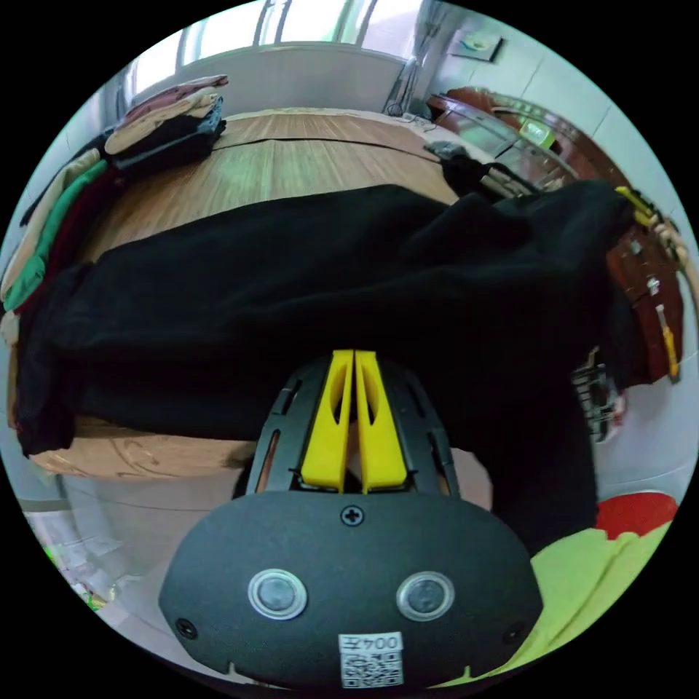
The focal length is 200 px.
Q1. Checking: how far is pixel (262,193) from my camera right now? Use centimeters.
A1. Approx. 25.4 centimeters

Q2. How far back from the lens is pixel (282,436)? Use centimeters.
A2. Approx. 7.1 centimeters

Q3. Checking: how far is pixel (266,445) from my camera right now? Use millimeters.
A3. Approx. 69 millimeters

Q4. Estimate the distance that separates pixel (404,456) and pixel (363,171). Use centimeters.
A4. Approx. 51.0 centimeters

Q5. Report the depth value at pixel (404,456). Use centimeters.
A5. Approx. 6.7 centimeters

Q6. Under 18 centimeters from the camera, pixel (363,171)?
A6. No

